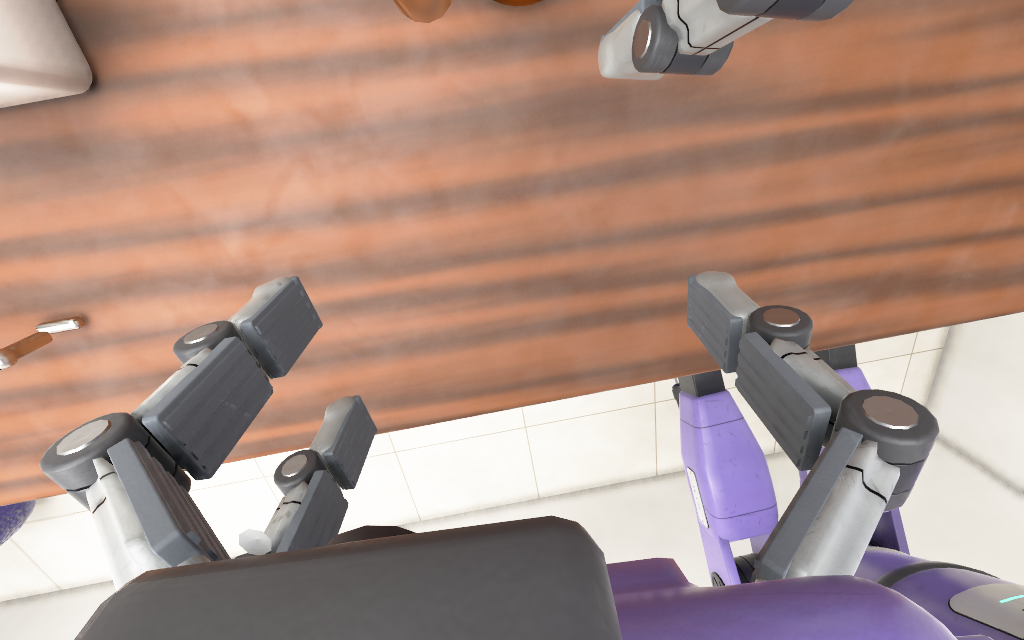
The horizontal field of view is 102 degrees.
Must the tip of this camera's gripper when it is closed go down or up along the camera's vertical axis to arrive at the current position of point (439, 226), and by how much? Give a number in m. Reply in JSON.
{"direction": "up", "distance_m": 0.064}

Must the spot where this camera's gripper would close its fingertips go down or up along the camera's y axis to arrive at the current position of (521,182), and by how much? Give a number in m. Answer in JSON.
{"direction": "up", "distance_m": 0.090}

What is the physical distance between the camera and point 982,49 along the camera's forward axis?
0.253 meters

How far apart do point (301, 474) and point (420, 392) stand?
18.3 centimetres

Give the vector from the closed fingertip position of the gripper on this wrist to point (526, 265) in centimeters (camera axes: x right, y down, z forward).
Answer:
(1.1, -4.1, 13.0)

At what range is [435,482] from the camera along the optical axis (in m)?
1.326

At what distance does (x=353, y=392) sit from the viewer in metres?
0.314

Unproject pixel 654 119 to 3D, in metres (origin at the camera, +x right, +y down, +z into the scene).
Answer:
(0.086, -0.122, 0.254)

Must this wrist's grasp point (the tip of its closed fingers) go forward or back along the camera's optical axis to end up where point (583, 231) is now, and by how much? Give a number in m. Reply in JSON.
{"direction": "forward", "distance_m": 0.124}

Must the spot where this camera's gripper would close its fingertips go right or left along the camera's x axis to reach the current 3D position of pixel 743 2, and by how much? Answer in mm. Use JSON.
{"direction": "right", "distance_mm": 43}

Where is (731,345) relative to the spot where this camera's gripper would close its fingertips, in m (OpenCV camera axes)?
(0.065, 0.003, -0.032)

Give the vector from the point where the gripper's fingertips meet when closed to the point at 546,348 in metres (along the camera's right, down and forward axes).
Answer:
(0.027, 0.017, 0.158)

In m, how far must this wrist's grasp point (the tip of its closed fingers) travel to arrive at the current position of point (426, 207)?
0.142

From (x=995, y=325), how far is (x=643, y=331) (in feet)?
4.784

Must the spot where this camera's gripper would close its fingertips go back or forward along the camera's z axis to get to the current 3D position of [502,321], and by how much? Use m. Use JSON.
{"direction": "forward", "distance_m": 0.146}

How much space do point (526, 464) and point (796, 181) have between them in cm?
119.5

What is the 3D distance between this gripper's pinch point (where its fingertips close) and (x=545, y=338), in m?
0.157

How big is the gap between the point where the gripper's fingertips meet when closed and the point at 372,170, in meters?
0.159

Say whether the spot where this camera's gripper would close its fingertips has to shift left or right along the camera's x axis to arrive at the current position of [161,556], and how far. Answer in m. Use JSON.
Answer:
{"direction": "left", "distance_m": 0.047}

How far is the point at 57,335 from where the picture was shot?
0.908 feet
